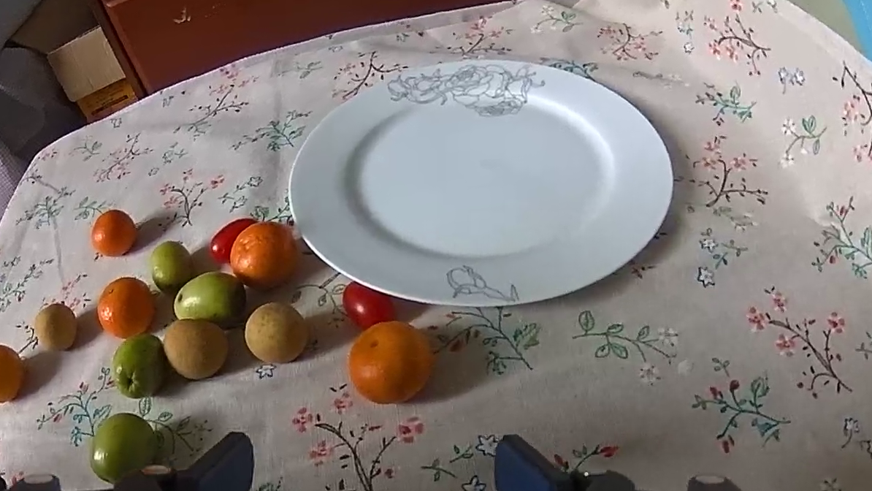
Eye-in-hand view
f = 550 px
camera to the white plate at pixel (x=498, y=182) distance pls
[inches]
10.9 in

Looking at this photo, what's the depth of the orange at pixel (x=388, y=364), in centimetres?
20.3 cm

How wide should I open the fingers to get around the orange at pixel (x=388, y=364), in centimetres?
3.3 cm

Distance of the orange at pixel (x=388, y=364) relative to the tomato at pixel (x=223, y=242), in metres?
0.127 m

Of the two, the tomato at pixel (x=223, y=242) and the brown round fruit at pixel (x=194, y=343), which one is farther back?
the tomato

